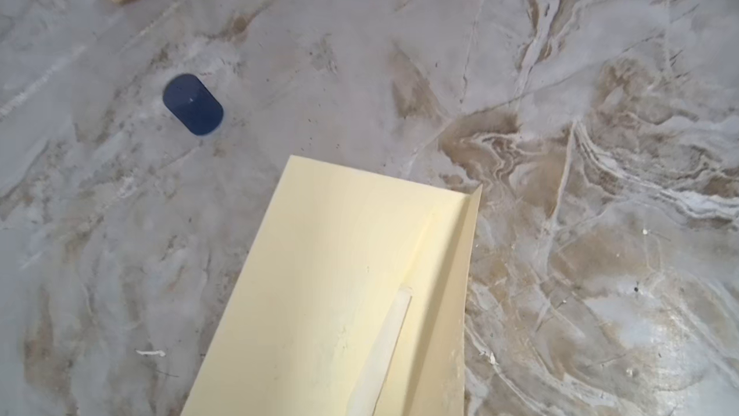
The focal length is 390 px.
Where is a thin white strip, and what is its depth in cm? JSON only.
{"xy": [374, 374], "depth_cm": 18.6}
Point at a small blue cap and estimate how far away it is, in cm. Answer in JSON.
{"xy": [192, 105], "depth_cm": 23.6}
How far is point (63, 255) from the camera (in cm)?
24.4
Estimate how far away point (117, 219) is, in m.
0.245
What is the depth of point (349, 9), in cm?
26.3
